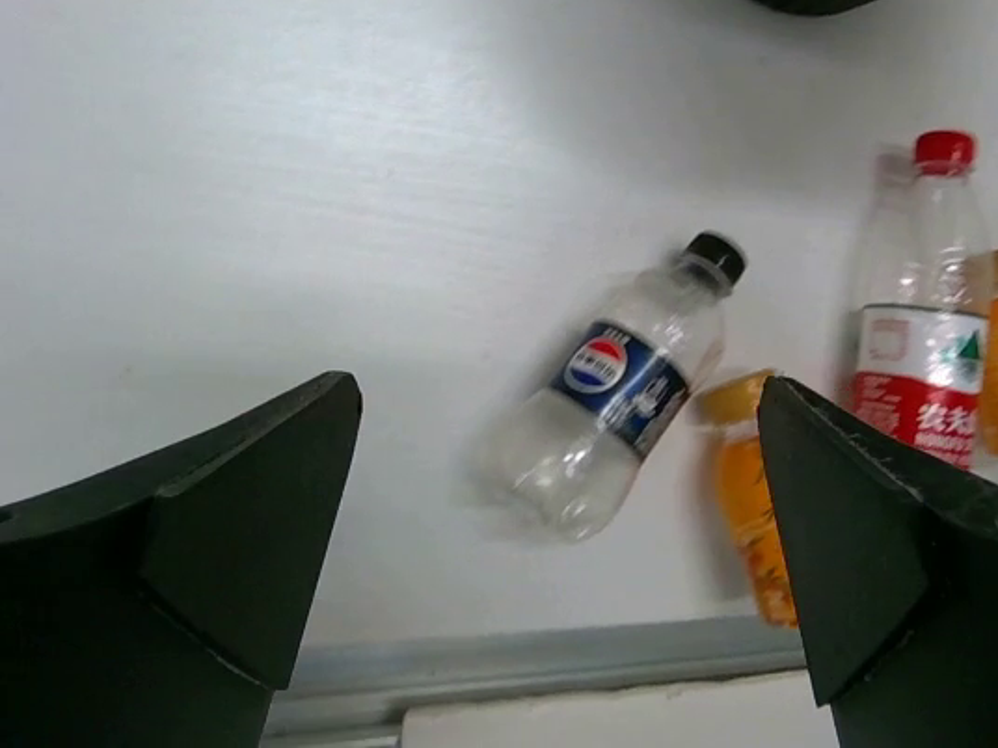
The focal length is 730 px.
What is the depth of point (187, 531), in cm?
8.8
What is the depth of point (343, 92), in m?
0.32
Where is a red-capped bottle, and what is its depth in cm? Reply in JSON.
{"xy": [924, 283], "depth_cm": 38.3}
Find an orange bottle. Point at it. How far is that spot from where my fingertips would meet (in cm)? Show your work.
Where the fingertips would meet: at (555, 390), depth ≈ 14.9 cm
Orange bottle: at (730, 404), depth ≈ 35.4 cm
Forward = object depth - fingertip depth = 35.4 - 14.9 = 20.5 cm
Right of the fingertips ≈ 7.8 cm
Down from the fingertips ≈ 3.0 cm
Straight-line distance = √(forward² + right² + down²) = √(20.5² + 7.8² + 3.0²) = 22.1 cm
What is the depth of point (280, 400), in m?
0.12
